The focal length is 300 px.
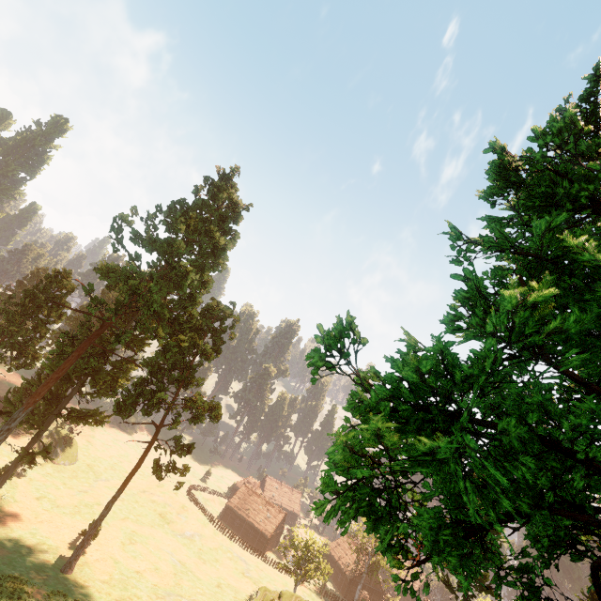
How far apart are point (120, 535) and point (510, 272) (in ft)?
183

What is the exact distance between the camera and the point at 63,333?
1216 inches

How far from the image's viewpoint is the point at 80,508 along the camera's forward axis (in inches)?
1657

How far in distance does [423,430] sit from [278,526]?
82412 mm

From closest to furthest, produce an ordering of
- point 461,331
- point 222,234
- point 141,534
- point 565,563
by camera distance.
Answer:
point 461,331
point 222,234
point 141,534
point 565,563

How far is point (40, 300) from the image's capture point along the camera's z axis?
3719 centimetres

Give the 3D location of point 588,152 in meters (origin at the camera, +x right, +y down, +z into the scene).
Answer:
(6.52, -3.35, 6.80)

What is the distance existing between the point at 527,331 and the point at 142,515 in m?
64.8

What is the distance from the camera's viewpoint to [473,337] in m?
5.18

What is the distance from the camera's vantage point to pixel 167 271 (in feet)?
103

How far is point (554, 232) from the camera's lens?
3.77m

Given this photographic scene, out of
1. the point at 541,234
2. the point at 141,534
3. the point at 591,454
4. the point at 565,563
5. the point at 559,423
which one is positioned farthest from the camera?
the point at 565,563

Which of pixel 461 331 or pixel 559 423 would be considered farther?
pixel 461 331

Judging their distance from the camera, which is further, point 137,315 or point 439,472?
point 137,315

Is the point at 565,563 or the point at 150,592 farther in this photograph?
the point at 565,563

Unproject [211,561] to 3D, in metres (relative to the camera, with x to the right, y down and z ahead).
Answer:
(-14.10, 41.41, 47.75)

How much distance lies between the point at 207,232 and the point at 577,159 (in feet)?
106

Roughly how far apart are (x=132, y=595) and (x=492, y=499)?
135 feet

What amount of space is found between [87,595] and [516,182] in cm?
4235

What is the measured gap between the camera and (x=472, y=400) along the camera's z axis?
2.34m

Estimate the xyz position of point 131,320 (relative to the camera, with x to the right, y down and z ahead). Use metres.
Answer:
(-22.84, 2.74, 40.72)

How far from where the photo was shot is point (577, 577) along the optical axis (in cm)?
7512

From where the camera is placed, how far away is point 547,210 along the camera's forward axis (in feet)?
20.9
